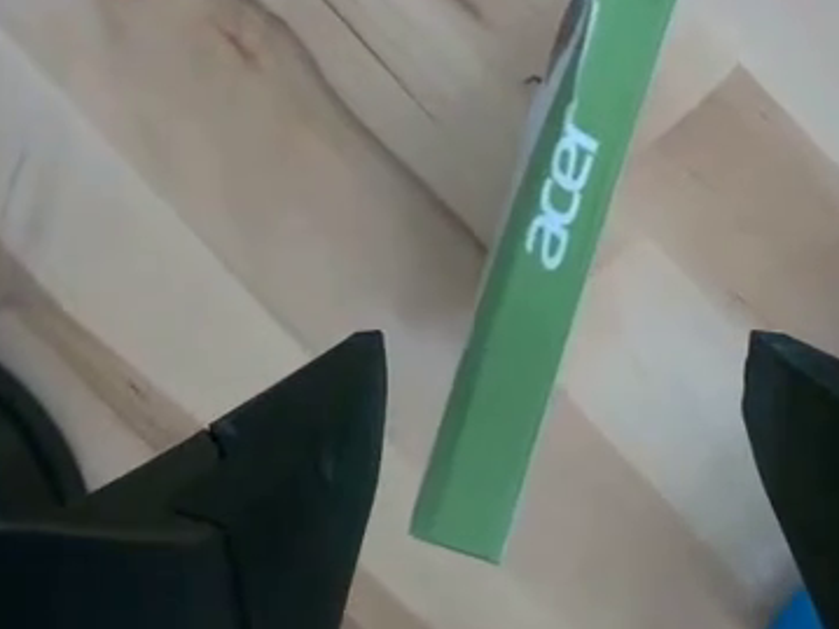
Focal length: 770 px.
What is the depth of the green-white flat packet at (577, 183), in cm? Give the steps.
Actual size ≈ 1.3 cm
Opposite edges: (524, 167), (611, 194)
Apparent size = sqrt((611 - 524)^2 + (194 - 167)^2) = 91 px
Distance = focal length * actual size / apparent size = 770 * 1.3 / 91 = 11.0 cm
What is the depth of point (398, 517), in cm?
20.7
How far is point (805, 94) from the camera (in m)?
0.18
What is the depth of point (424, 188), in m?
0.20
